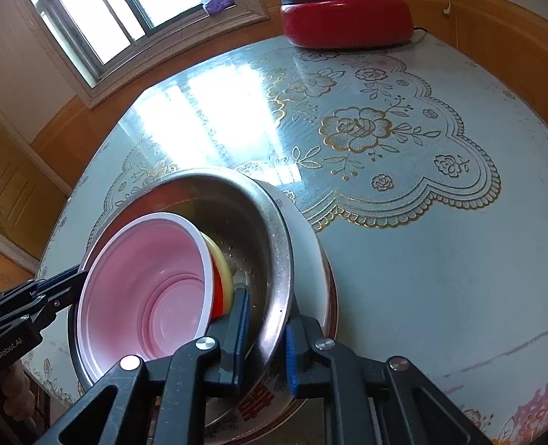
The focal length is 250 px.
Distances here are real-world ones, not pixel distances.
- d(pixel (221, 132), pixel (448, 124)): 311 millimetres
- the round table @ (449, 271) z distance from camera: 145 millimetres
- yellow bowl in frame: YES
- steel bowl pixel: (236, 208)
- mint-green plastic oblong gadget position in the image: not in the image
